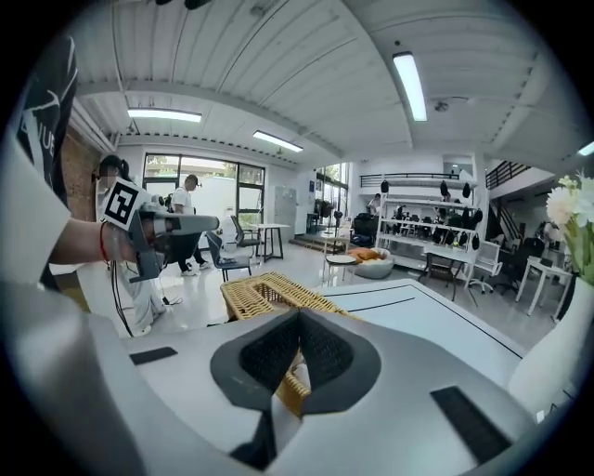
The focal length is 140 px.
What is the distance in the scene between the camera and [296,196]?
478.4 cm

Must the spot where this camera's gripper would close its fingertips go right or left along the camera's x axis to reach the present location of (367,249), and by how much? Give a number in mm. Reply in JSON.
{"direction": "right", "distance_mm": 1383}

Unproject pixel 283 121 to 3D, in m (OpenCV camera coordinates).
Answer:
(-0.314, -2.295, 2.253)

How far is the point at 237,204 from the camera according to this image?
4.07 m

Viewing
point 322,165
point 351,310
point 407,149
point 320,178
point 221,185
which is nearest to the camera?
point 351,310

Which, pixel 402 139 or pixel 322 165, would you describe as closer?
pixel 402 139

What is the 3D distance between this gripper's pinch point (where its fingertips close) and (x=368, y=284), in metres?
0.45

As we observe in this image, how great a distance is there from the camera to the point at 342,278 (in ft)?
7.44

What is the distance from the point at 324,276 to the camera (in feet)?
7.83

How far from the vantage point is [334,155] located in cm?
351.7

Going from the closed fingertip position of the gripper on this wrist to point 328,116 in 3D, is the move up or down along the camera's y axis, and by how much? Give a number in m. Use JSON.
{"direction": "up", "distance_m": 2.367}

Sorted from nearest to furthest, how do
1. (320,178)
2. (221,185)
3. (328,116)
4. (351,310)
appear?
(351,310) < (328,116) < (221,185) < (320,178)

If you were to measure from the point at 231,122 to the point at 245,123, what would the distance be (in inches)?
11.44

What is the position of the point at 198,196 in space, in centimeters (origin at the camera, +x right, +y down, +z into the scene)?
(-278.0, -116.0, 326.2)

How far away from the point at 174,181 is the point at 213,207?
1276 mm

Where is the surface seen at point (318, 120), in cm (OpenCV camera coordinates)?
(37.9, -234.8, 227.5)

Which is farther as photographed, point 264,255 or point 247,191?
point 247,191

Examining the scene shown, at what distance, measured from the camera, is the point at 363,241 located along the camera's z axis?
10.559 feet

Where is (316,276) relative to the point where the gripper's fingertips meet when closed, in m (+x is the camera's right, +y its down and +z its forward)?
(0.293, 0.603, 2.280)

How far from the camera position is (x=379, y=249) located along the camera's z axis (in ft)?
8.42

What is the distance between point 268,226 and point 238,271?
3.542 feet

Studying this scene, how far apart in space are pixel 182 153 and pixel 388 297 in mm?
4689

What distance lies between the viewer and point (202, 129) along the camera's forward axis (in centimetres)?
227.7

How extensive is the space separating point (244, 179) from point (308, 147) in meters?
2.18

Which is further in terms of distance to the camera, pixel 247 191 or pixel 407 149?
pixel 247 191

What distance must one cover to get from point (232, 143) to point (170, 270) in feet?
11.34

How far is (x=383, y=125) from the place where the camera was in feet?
6.85
